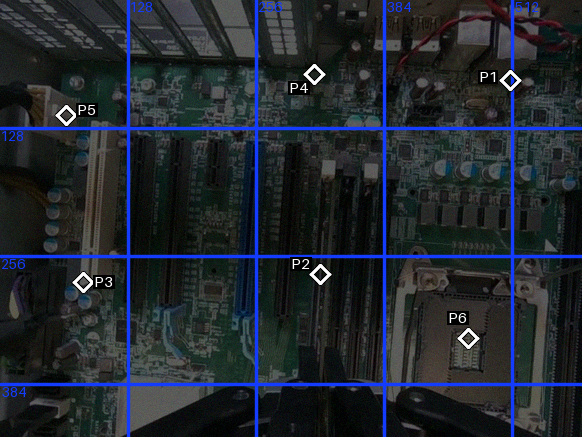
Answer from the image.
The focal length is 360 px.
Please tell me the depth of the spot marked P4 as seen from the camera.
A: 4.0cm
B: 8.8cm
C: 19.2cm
C
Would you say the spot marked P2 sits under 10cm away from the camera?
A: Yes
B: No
B
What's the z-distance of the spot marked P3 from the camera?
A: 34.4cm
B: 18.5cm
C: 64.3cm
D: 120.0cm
B
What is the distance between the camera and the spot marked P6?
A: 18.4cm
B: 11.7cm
A
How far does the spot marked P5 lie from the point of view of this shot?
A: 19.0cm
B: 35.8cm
A
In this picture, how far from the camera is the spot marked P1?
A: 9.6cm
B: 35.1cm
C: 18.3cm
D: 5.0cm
C
